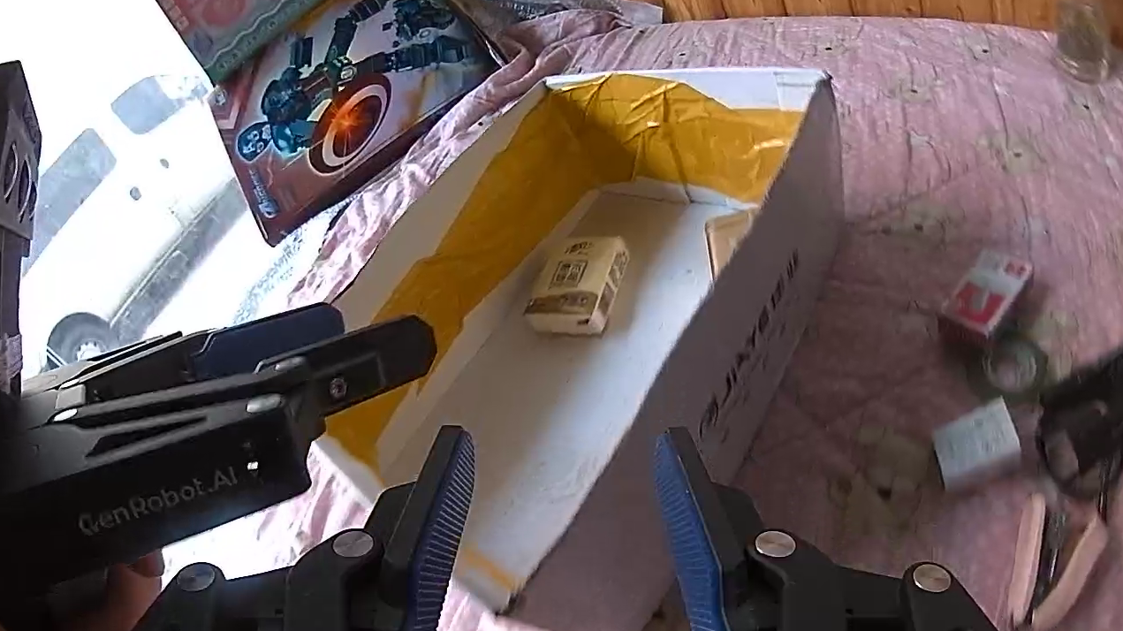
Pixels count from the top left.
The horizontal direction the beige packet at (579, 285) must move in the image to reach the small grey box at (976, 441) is right.
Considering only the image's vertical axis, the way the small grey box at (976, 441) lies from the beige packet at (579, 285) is down.
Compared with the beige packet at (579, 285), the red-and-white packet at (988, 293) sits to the right in the photo.
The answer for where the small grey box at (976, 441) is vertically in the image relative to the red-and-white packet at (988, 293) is down.
